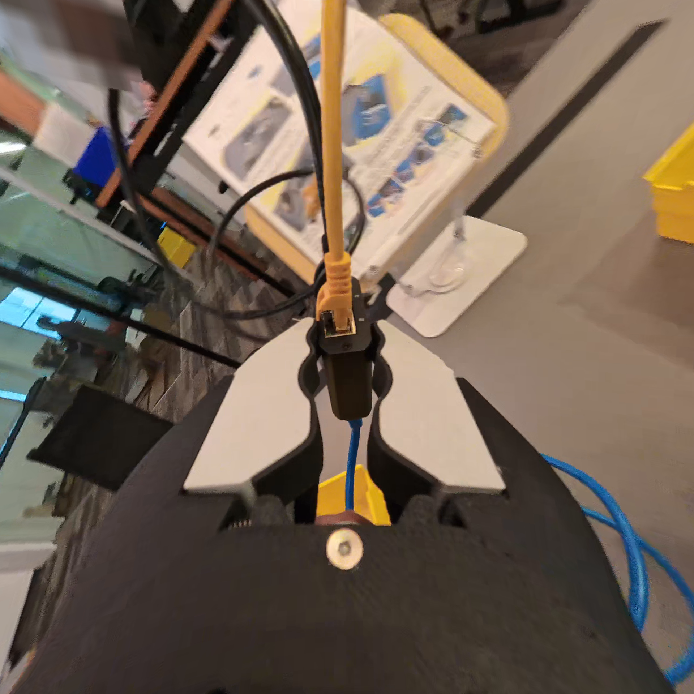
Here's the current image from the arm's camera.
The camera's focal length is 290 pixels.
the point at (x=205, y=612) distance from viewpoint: 1.7 in.
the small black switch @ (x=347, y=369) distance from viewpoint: 4.7 in.
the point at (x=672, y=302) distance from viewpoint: 12.8 in.
